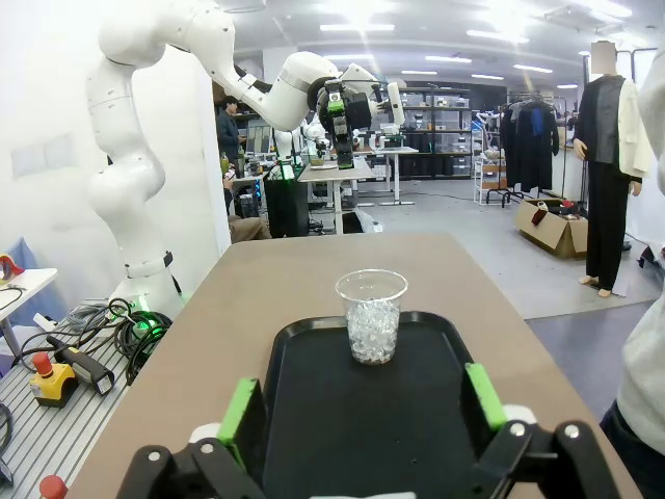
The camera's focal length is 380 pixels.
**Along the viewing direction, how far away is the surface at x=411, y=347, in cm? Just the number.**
49.1

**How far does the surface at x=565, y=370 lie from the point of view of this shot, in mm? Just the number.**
1621

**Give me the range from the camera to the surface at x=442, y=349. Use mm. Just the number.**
478

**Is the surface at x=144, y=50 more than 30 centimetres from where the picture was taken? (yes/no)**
Yes.

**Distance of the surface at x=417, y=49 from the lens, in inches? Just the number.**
204.9

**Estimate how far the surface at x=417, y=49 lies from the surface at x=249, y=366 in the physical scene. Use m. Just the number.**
6.057

